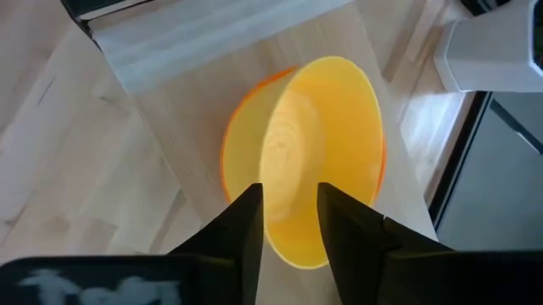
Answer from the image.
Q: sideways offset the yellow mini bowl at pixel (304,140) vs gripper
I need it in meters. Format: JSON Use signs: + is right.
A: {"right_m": 0.014}
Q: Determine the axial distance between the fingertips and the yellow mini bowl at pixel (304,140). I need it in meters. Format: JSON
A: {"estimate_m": 0.098}
